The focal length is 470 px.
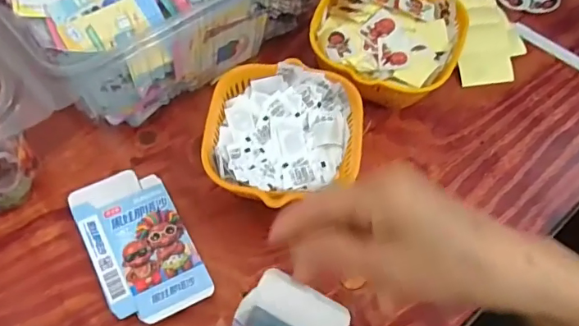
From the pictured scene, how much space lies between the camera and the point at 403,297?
0.277 meters

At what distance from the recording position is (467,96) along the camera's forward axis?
0.530 m

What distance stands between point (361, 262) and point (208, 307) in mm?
190

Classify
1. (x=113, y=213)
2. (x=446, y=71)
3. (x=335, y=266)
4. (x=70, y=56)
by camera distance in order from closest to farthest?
1. (x=335, y=266)
2. (x=70, y=56)
3. (x=113, y=213)
4. (x=446, y=71)

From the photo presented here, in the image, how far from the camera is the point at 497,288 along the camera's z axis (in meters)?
0.237

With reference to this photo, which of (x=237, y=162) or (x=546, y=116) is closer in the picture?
(x=237, y=162)

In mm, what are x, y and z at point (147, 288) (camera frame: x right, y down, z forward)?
(-122, 108, 392)

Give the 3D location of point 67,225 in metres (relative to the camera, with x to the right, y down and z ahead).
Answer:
(-0.207, 0.058, 0.429)

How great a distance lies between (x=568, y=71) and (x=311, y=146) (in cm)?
32.5

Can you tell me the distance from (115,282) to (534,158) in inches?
16.75

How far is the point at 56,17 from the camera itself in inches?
16.05

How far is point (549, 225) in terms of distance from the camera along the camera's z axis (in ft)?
1.462

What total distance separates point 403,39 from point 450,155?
0.413 feet

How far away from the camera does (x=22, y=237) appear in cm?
42.3

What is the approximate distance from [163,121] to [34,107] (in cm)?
15.5

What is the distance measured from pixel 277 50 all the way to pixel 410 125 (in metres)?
0.177

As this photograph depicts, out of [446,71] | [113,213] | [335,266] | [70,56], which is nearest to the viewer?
[335,266]

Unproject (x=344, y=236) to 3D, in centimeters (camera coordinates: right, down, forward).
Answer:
(3.0, 4.1, 25.8)

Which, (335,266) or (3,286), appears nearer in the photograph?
(335,266)

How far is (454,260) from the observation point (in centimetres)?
23.8

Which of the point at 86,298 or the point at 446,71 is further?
the point at 446,71

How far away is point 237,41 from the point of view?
1.625ft

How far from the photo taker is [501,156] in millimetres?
487
